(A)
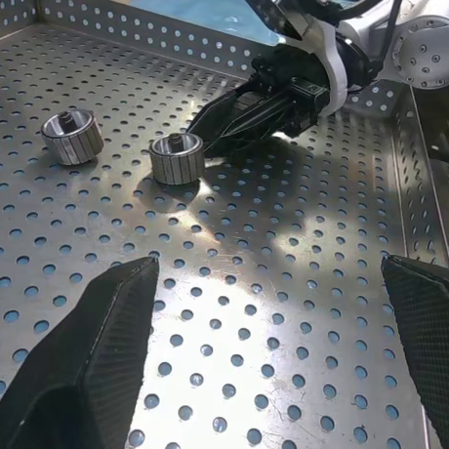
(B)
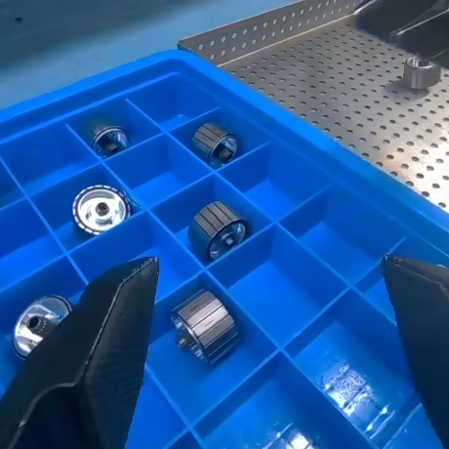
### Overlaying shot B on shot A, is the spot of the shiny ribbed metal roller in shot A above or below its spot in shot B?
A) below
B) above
B

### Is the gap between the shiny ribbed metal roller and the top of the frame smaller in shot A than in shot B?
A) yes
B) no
A

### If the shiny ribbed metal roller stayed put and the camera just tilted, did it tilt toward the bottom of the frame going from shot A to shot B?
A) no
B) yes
A

